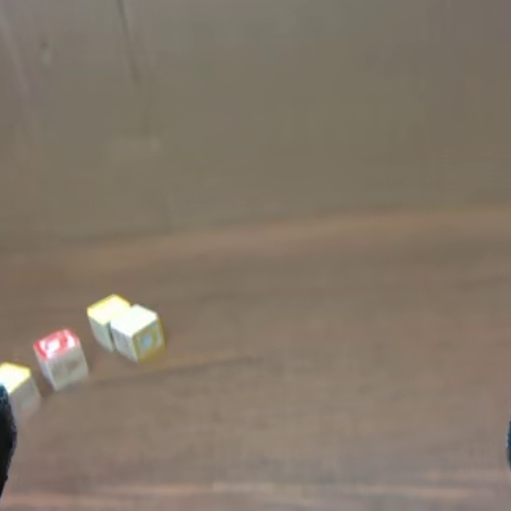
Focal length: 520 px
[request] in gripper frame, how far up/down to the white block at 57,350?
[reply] down 18.6 cm
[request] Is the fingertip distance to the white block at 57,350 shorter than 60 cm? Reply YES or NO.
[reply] YES
